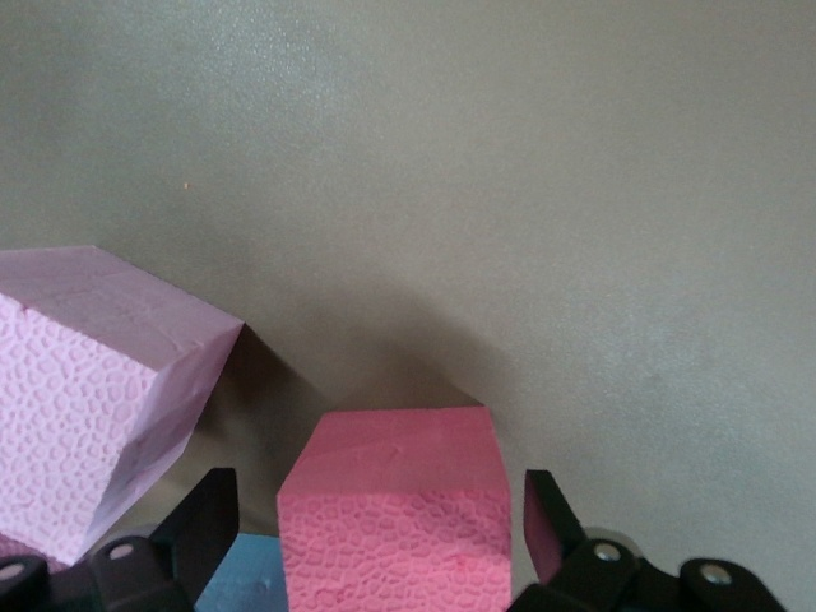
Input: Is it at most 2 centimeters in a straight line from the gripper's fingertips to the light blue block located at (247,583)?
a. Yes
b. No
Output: b
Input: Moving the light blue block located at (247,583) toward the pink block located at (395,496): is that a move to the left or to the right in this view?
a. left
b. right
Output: b
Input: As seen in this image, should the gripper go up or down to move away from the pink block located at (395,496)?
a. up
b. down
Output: b
